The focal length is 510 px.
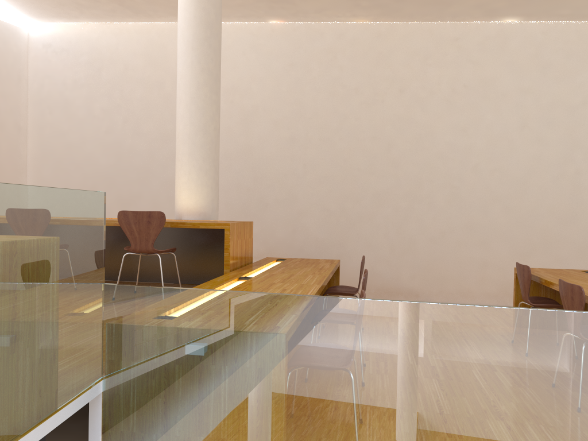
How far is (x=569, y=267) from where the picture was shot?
598 cm

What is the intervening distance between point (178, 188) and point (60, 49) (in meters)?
3.54

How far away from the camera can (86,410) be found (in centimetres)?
280

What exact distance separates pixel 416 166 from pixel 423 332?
468 cm

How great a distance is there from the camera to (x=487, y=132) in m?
6.10

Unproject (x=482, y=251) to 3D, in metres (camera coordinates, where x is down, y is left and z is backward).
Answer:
(0.38, -2.27, -6.13)

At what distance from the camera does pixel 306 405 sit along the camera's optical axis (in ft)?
6.20

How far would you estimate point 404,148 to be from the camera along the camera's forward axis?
625cm

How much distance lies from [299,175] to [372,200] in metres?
0.97

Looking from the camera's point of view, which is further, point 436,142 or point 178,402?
point 436,142

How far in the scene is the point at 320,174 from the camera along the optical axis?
6.42 meters

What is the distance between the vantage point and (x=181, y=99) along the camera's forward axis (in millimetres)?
4893

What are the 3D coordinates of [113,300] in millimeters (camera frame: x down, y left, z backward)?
(324, 735, -2073)

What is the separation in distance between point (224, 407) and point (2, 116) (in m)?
6.13

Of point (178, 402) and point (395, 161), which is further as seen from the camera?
point (395, 161)

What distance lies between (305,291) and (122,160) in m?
4.64

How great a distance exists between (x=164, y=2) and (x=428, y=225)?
4148mm

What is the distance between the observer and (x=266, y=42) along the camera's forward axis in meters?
6.50

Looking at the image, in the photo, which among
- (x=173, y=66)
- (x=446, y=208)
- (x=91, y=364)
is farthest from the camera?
(x=173, y=66)

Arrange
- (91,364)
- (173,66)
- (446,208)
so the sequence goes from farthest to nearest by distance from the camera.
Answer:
(173,66)
(446,208)
(91,364)

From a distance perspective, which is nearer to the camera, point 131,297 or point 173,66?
point 131,297

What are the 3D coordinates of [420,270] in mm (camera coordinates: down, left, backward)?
(616, -1545, -6243)

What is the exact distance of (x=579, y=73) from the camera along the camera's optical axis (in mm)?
5931
